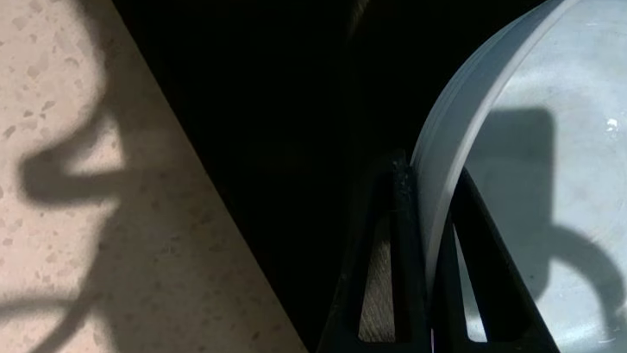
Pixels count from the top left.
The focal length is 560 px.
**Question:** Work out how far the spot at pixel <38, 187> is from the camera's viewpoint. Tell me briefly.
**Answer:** The spot at pixel <38, 187> lies at roughly 18.5 cm from the camera.

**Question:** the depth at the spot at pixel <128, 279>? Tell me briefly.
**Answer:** The z-distance from the camera to the spot at pixel <128, 279> is 19.4 cm.

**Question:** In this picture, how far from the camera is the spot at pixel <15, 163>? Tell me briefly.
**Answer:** The depth of the spot at pixel <15, 163> is 18.3 cm.

